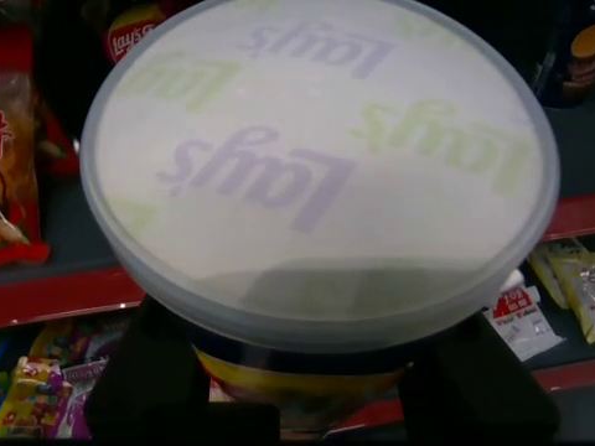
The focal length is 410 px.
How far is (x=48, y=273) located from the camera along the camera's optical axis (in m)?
0.338

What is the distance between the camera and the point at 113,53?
0.439 m

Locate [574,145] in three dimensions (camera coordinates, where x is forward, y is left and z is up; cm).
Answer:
(45.3, -29.4, 8.2)

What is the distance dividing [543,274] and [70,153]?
862mm

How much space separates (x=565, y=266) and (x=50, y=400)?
0.983 m

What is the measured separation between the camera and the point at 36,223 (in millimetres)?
371

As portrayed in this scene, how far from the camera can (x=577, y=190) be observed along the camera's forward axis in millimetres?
391

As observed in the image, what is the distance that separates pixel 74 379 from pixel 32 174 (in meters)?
0.426

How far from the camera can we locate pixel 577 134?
0.472 m

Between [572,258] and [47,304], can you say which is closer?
[47,304]

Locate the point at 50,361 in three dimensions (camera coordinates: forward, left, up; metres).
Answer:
(0.692, 0.450, -0.252)

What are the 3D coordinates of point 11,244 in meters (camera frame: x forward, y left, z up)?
(0.344, 0.259, -0.020)

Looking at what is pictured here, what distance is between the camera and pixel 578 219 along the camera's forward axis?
1.253ft

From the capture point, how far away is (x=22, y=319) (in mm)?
337

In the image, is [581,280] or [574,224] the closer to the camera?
[574,224]

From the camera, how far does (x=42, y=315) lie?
336 mm

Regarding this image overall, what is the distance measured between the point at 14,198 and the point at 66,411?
443 millimetres

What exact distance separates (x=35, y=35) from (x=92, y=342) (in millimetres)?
541

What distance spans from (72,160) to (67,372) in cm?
40.8

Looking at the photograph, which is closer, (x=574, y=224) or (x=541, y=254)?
(x=574, y=224)

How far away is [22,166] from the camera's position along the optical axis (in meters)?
0.380
